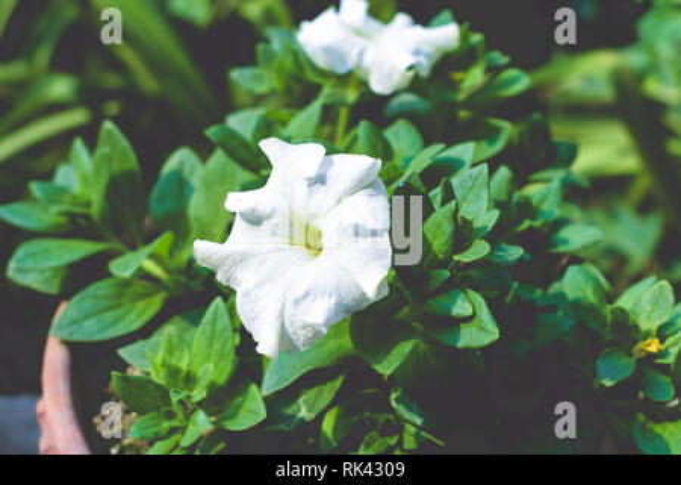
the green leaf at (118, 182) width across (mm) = 21
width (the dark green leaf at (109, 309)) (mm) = 23
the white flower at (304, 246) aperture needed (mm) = 70
